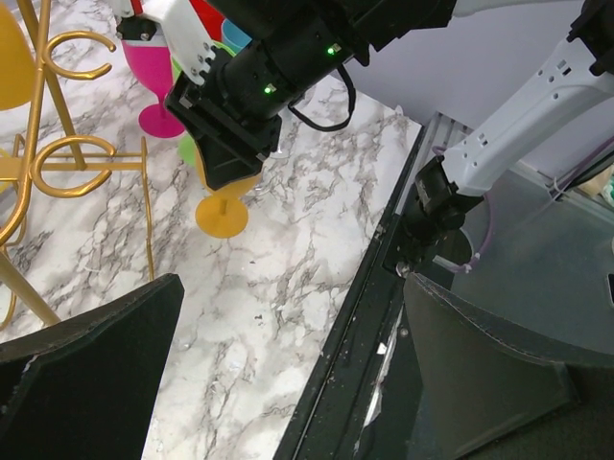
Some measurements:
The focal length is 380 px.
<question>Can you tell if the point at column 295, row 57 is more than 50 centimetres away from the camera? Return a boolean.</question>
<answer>False</answer>
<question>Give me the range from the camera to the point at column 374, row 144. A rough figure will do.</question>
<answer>Somewhere near 71 centimetres.</answer>
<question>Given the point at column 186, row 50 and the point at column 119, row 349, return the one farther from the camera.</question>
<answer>The more distant is the point at column 186, row 50.</answer>
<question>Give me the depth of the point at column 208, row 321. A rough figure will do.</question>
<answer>47 centimetres.</answer>
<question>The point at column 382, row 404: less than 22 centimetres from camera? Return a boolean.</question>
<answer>False</answer>
